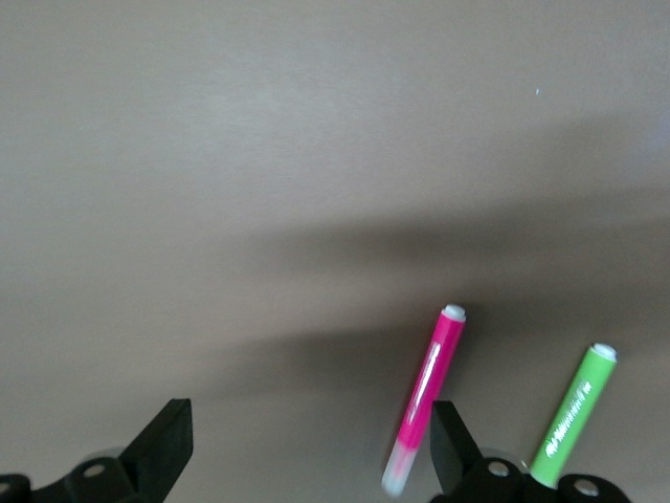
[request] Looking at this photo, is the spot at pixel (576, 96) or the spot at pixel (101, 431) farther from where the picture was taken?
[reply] The spot at pixel (101, 431).
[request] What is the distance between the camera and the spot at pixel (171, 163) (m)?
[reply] 0.234 metres.
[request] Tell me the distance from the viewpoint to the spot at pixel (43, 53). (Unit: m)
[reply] 0.223 metres.
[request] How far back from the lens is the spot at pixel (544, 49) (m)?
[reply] 0.217 metres.
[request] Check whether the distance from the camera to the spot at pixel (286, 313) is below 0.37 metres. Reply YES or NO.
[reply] YES.
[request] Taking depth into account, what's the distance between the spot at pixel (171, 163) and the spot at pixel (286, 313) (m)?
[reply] 0.111 metres.
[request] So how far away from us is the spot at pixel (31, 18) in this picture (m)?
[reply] 0.219 metres.
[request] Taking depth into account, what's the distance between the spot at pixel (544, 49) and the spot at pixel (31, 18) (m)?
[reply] 0.278 metres.
